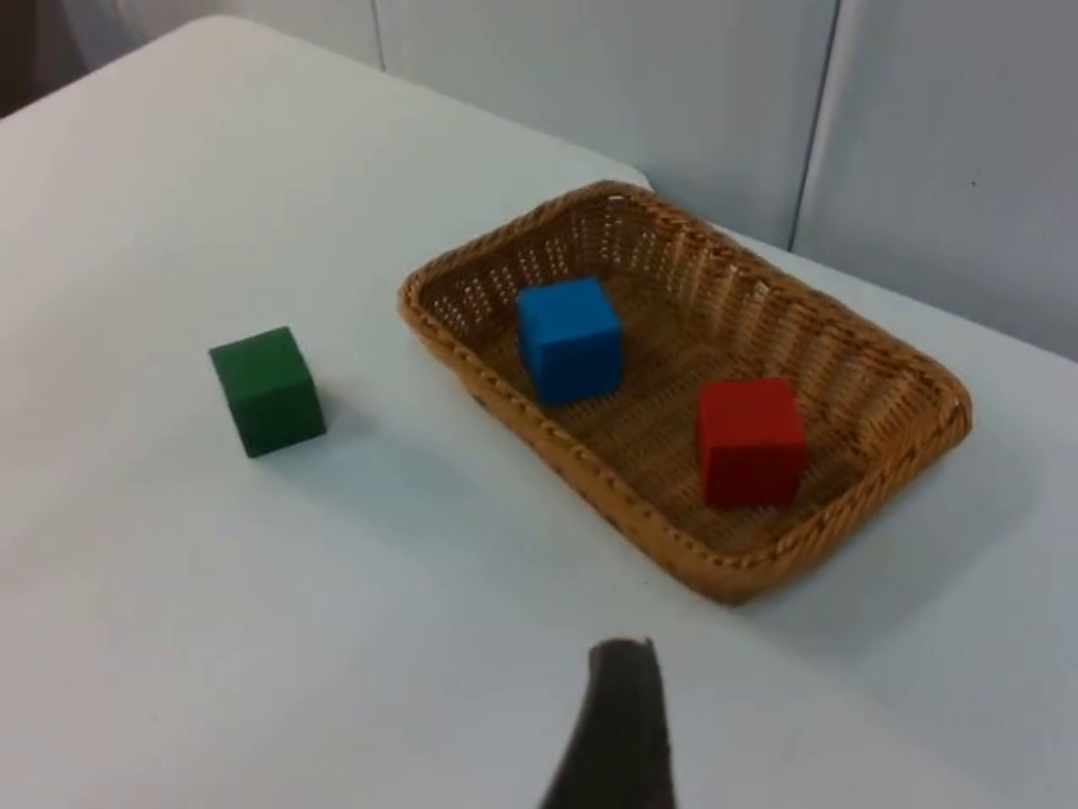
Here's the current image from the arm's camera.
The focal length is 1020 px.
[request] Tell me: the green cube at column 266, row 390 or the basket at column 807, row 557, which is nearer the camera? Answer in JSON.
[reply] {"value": "basket"}
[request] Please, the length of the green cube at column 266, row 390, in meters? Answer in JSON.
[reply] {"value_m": 0.068}
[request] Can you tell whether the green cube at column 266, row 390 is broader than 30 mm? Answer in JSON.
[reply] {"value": true}
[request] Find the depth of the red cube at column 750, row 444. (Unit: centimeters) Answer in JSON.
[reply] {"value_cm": 52.1}
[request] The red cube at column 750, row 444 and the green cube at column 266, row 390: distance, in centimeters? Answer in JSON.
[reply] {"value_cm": 26.6}
